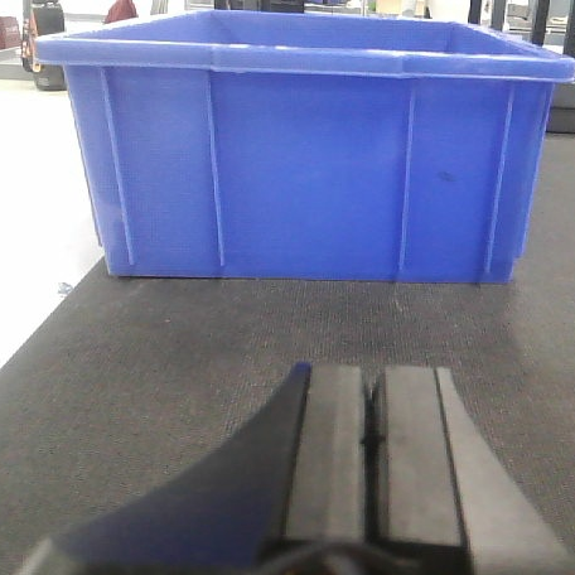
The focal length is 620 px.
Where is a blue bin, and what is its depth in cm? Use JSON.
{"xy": [259, 144], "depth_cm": 42.7}
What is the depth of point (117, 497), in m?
0.272
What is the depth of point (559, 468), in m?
0.302
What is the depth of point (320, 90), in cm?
41.1
